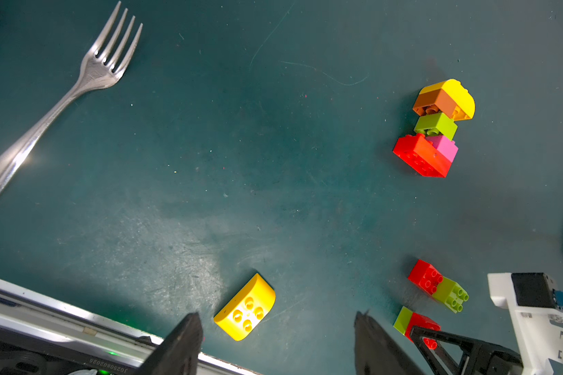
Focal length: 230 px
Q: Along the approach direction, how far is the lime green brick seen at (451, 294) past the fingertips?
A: 6.0 in
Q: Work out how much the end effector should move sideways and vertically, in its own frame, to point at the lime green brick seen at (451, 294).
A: Right: 8.8 in; down: 6.0 in
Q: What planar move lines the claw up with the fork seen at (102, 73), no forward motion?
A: Left: 5.7 in; up: 3.5 in
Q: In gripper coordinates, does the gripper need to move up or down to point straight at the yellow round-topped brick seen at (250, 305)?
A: Down
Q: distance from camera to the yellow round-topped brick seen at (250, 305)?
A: 9.2 in
